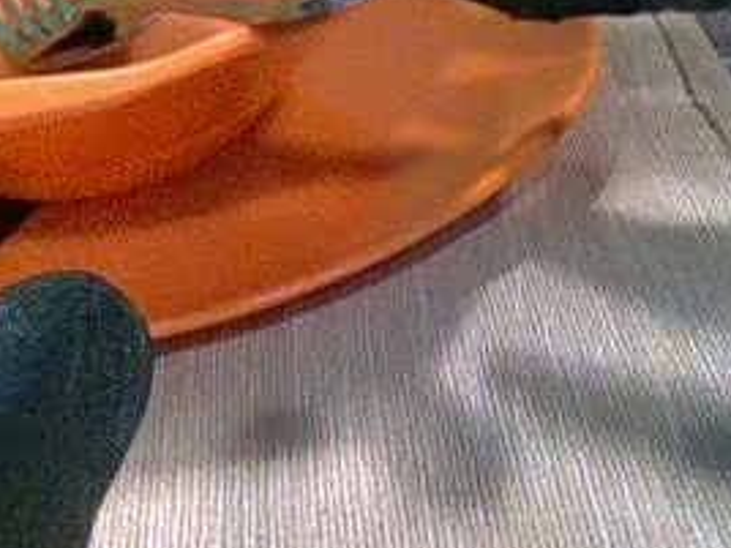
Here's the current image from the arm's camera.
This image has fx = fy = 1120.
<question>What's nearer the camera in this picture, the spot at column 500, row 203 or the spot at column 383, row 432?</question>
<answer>The spot at column 383, row 432.</answer>
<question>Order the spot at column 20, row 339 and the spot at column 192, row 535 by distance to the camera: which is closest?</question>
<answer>The spot at column 20, row 339.</answer>
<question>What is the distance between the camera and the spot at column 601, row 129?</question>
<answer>About 249 mm.</answer>
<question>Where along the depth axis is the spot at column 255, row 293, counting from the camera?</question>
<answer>About 202 mm.</answer>
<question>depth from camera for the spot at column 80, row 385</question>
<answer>About 87 mm.</answer>
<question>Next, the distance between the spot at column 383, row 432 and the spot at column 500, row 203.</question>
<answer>About 65 mm.</answer>
